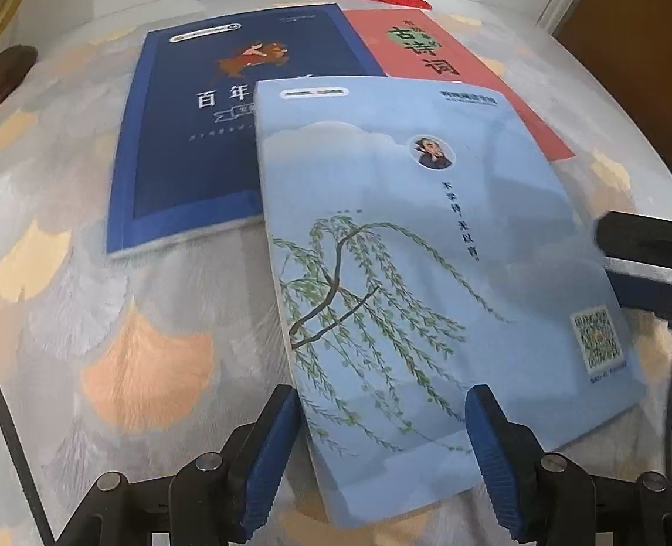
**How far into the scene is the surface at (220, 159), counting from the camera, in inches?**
6.3 in

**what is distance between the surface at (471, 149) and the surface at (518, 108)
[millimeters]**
96 mm

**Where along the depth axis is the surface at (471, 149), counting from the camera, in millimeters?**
180 mm

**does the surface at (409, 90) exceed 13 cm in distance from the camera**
yes

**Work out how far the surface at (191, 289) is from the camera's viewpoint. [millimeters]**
135 mm

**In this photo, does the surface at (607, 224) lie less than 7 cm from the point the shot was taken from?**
no

